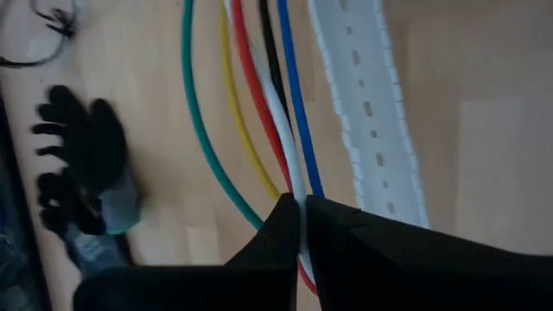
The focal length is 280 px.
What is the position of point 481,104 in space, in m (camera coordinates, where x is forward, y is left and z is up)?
(0.240, -0.176, 0.047)

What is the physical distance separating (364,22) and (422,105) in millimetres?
93

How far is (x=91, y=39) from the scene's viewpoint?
13.81 inches

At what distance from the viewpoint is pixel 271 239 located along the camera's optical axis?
0.068 meters

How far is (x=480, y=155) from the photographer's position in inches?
9.74

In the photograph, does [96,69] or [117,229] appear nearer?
[117,229]

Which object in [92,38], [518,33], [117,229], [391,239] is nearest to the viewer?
[391,239]

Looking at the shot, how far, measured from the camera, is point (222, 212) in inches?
13.37

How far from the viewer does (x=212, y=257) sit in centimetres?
35.7

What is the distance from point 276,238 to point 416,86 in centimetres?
23.9

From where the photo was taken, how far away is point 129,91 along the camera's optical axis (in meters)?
0.348

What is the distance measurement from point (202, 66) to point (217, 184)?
137 mm

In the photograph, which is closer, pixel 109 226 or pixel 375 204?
pixel 375 204

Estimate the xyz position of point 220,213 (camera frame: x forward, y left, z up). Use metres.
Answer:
(0.341, 0.070, -0.068)

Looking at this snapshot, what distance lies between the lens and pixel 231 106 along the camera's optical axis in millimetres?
311

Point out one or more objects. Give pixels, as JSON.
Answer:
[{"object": "cables", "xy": [259, 104]}]

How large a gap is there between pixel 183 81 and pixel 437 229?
1.015 ft

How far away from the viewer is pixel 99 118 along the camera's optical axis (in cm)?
35.7
